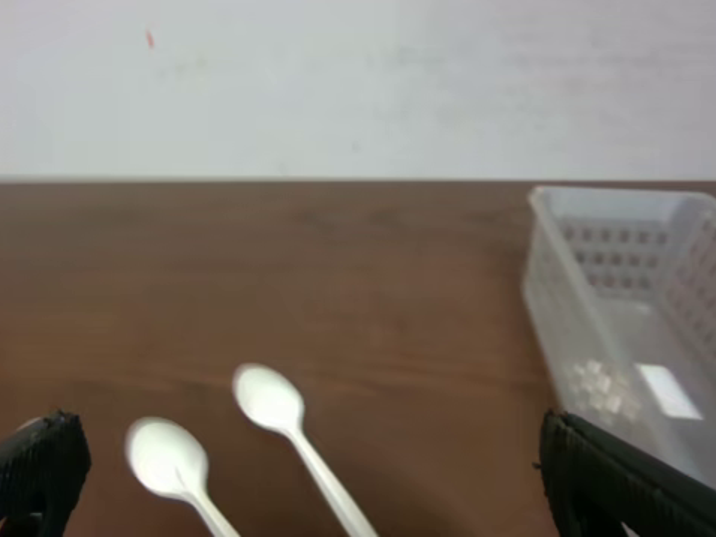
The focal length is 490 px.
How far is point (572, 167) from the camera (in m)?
0.593
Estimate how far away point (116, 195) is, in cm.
58.5
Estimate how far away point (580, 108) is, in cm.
55.5
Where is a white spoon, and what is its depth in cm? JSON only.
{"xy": [165, 455], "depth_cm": 27.8}
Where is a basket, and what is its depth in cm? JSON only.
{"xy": [655, 273], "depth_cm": 36.6}
